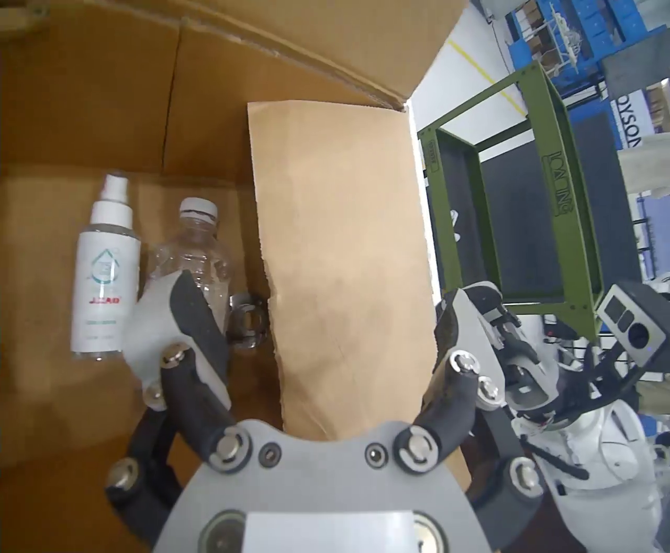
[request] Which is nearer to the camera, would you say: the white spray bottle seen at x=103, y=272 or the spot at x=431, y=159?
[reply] the white spray bottle seen at x=103, y=272
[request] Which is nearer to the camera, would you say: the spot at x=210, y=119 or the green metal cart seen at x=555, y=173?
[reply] the spot at x=210, y=119
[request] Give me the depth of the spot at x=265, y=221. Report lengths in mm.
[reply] 166 mm
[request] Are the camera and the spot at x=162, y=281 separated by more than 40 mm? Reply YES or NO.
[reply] YES
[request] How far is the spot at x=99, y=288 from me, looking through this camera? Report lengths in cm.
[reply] 16.2 cm
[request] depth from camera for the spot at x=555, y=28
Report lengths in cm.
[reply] 282.3 cm
